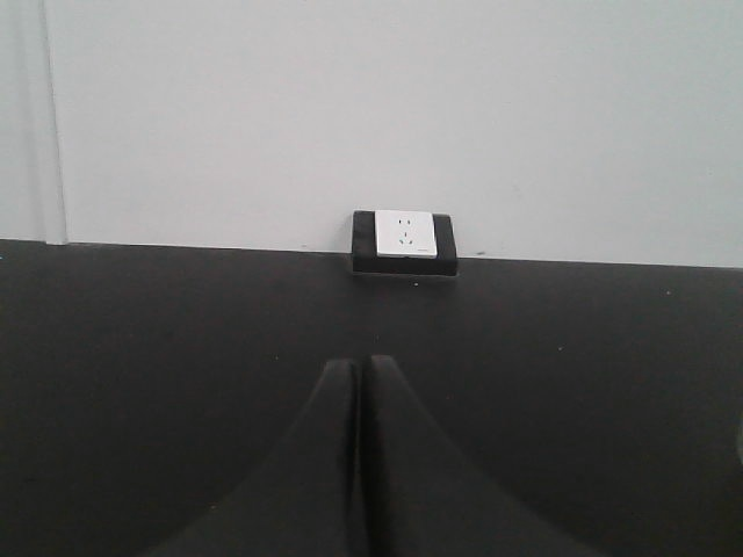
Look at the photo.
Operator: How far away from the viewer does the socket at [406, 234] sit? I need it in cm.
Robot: 81.7
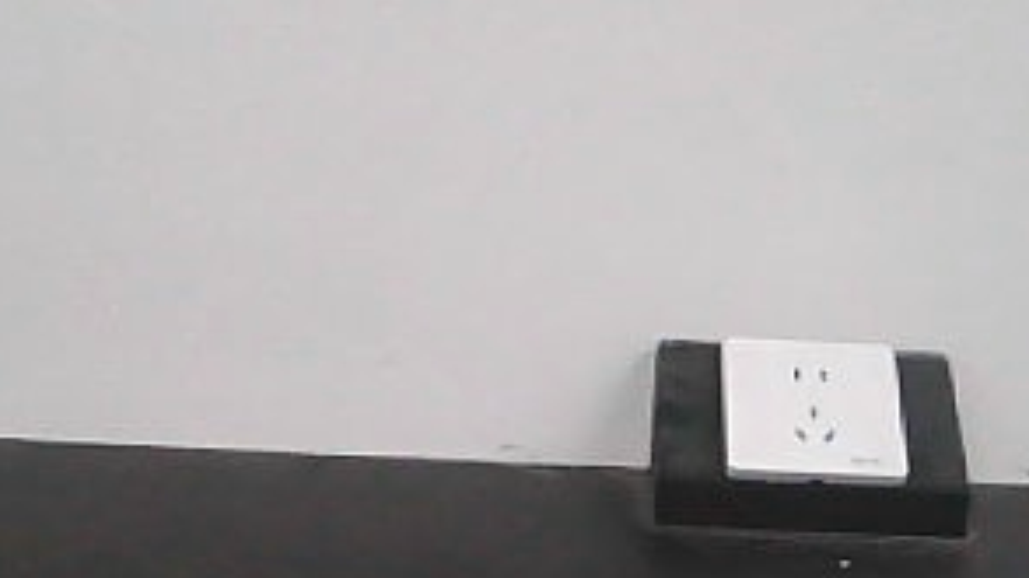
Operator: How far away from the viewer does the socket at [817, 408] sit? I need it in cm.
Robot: 81.5
